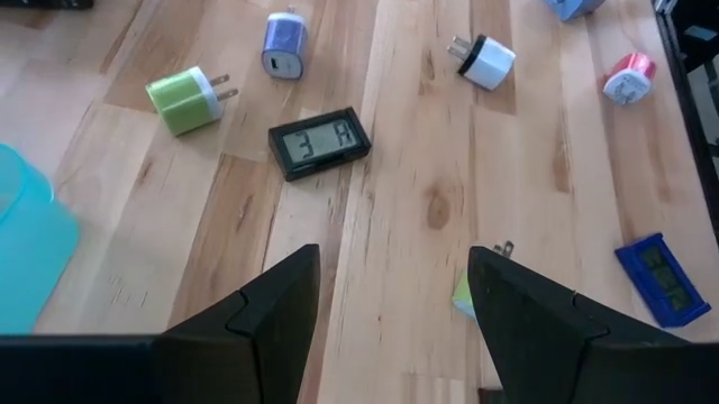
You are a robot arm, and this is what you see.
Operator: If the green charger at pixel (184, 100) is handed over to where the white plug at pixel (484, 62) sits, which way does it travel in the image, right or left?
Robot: Right.
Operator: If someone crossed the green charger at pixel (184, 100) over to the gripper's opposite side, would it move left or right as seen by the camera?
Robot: Right.
